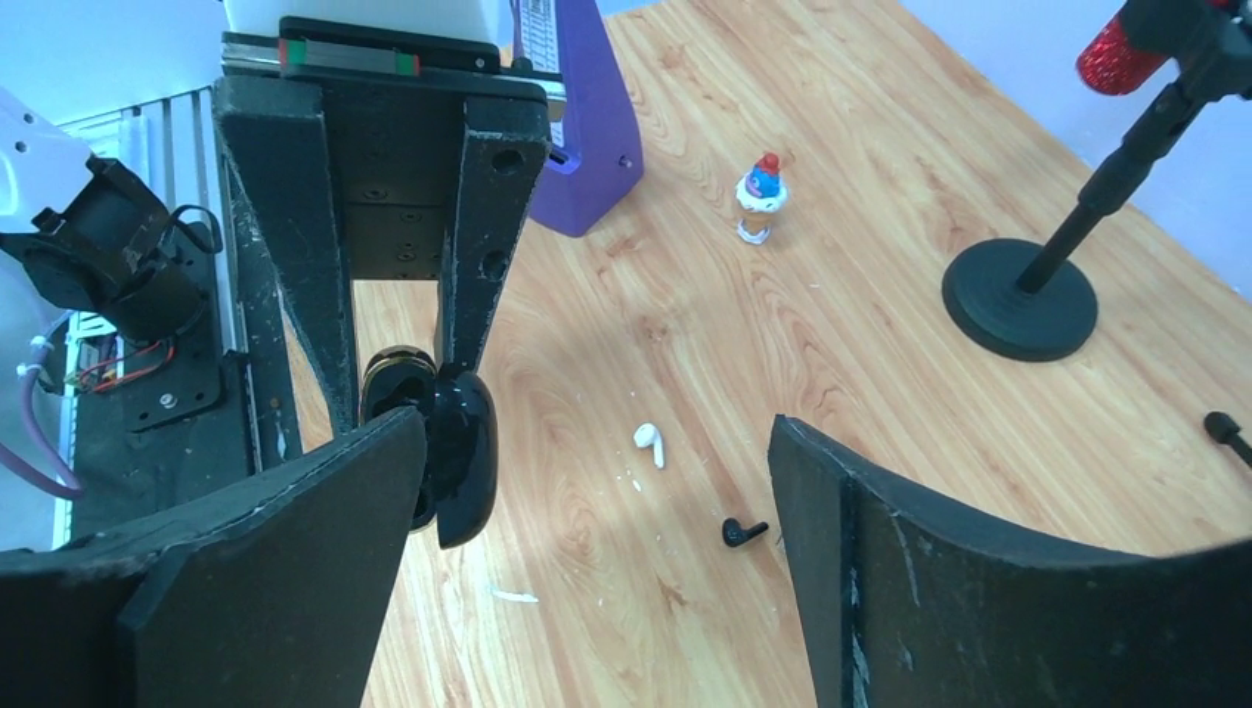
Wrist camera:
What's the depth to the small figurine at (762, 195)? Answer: Relative to the camera, the small figurine at (762, 195) sits at a depth of 490 mm.
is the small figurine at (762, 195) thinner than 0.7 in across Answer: no
